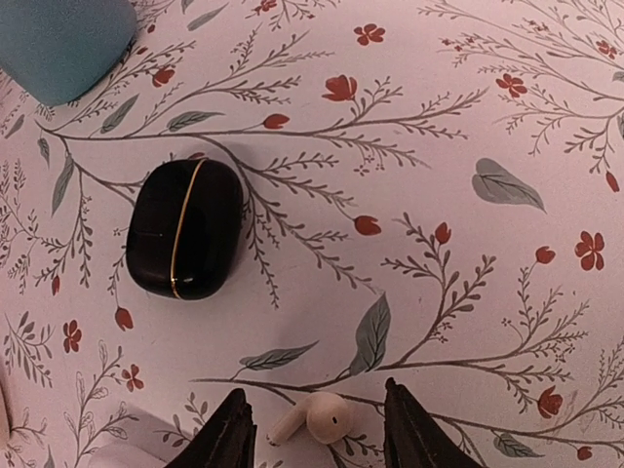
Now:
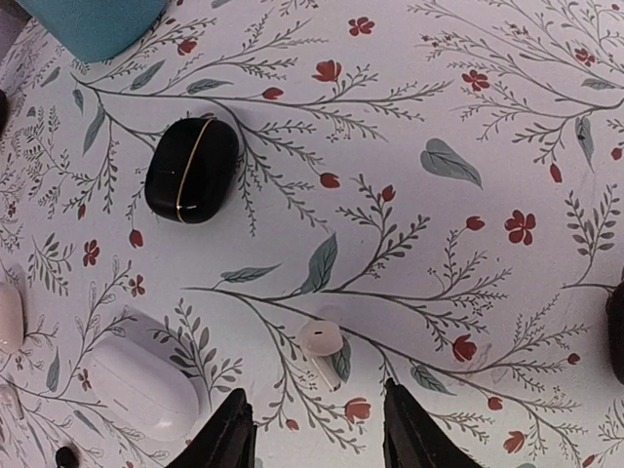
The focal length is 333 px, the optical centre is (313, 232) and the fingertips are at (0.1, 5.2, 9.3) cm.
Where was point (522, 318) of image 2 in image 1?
[604, 354]
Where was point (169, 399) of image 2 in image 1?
out of view
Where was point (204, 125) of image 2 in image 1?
[195, 168]
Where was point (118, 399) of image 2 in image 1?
out of view
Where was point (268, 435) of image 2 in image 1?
out of view
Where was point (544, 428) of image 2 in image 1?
out of view
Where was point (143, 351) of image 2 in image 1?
[152, 457]
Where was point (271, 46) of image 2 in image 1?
[265, 65]
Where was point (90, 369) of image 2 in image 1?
out of view
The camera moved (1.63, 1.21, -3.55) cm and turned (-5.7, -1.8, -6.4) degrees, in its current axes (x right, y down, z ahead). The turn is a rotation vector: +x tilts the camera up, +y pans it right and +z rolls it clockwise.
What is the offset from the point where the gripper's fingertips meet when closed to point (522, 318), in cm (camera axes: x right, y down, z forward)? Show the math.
Match in image 1: (604, 354)
Lens distortion: too large to triangulate
Depth by eye ≈ 12.4 cm
Right of the camera ≈ 9.2 cm
Down from the camera ≈ 3.8 cm
Offset = (right, down, depth) − fingertips = (9.2, 3.8, 12.4) − (0.1, 5.2, 9.3) = (9.1, -1.4, 3.1) cm
Between the fingers? no
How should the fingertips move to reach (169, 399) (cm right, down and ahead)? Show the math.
Match in image 1: out of view, so can't triangulate
Depth by eye ≈ 12.5 cm
Right of the camera ≈ -6.4 cm
Down from the camera ≈ 7.4 cm
Offset = (right, down, depth) − fingertips = (-6.4, 7.4, 12.5) − (0.1, 5.2, 9.3) = (-6.5, 2.2, 3.2) cm
Between the fingers? no
